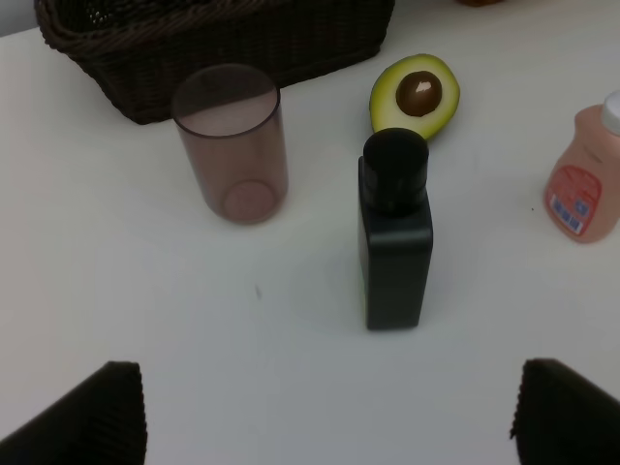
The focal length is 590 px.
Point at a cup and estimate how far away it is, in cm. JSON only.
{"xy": [231, 144], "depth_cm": 34.7}
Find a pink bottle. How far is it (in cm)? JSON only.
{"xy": [586, 178], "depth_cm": 37.7}
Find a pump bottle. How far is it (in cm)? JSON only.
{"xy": [394, 233], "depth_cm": 29.4}
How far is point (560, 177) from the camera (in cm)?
40.6
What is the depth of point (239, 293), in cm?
39.9
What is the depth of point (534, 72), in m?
0.529
